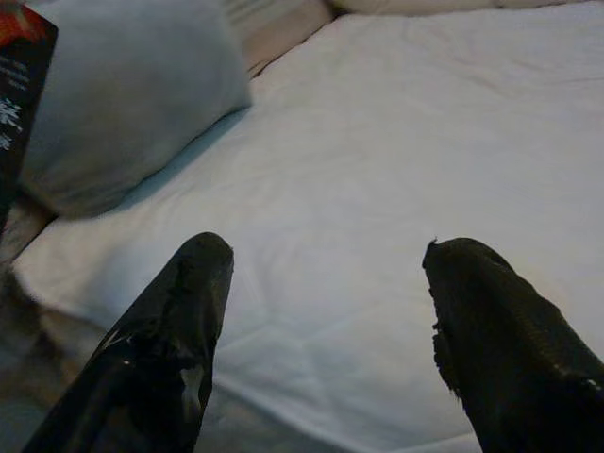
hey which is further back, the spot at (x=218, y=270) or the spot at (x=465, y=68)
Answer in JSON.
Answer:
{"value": "spot at (x=465, y=68)"}
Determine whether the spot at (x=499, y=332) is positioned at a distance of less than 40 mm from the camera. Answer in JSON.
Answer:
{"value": false}
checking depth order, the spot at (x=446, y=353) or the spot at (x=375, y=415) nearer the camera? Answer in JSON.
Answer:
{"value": "spot at (x=446, y=353)"}
